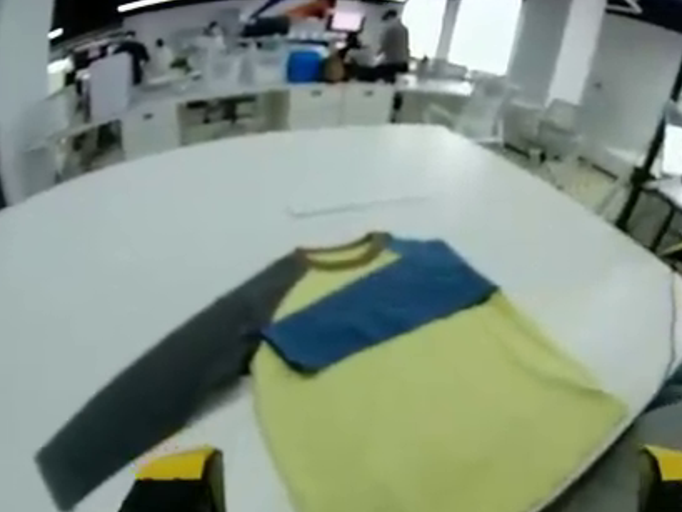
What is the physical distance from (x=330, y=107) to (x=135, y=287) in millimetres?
2248

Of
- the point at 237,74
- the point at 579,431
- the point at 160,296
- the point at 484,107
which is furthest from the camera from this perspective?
the point at 484,107

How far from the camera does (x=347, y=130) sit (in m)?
1.151

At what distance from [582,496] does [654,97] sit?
5.208 meters

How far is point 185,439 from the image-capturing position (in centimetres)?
28.4

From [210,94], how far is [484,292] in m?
2.294

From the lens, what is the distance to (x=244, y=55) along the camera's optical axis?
2119 mm

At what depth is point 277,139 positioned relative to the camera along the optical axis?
105.7 centimetres

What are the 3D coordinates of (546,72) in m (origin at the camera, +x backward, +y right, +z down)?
(-3.408, 2.310, -2.385)

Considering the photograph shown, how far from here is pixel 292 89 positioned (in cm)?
224.9

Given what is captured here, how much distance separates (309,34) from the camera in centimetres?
546.9

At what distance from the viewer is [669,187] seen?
26.37 inches

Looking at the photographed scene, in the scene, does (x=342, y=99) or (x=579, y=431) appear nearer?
(x=579, y=431)

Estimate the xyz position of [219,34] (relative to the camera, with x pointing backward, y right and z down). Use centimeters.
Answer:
(-488.5, -228.4, -372.4)

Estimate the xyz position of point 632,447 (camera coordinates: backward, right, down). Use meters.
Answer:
(-0.243, 0.308, 0.205)

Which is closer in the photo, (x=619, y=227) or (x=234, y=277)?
(x=234, y=277)

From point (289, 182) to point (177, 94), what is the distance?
2.072 meters

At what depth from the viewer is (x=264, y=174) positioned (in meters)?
0.811

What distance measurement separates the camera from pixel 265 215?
0.638 m

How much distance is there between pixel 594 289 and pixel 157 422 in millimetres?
651

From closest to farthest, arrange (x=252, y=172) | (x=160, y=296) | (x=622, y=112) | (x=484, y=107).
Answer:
(x=160, y=296) → (x=252, y=172) → (x=484, y=107) → (x=622, y=112)

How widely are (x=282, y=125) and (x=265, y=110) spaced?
65.2 cm

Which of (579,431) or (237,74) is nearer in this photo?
(579,431)
